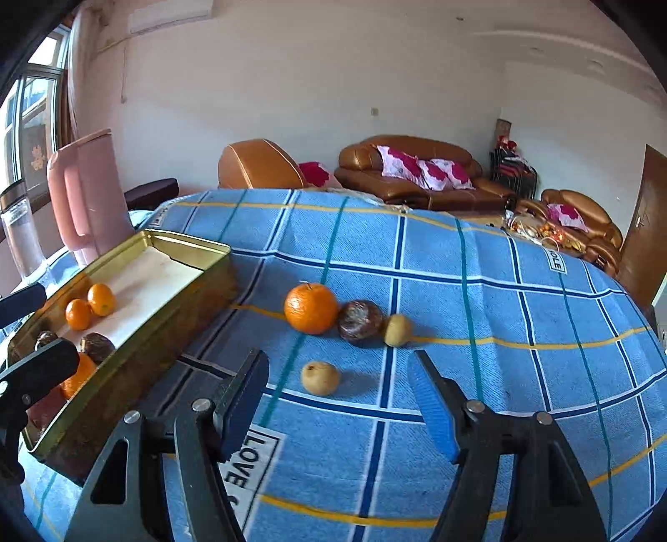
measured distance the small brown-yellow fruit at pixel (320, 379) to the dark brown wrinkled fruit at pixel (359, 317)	7 cm
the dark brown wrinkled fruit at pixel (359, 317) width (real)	4 cm
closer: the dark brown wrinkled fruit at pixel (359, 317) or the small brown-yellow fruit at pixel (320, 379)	The small brown-yellow fruit
